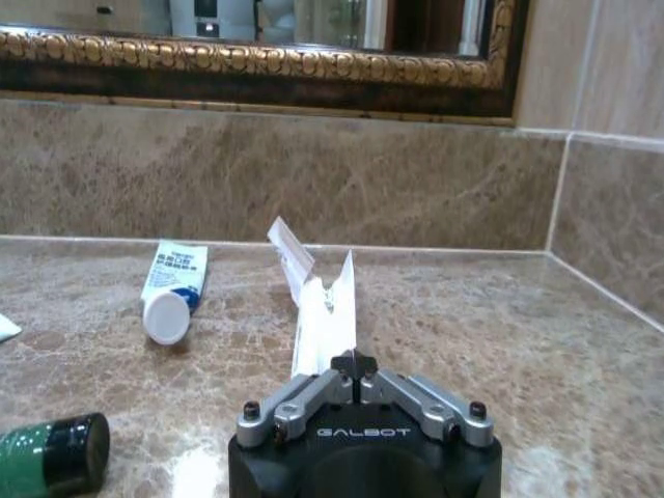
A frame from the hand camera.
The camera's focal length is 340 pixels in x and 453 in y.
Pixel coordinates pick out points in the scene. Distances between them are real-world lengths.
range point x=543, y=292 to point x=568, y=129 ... 7.2 inches.
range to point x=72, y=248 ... 15.7 inches.
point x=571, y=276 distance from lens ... 15.8 inches.
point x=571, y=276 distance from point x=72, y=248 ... 23.3 inches.
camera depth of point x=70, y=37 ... 14.3 inches.
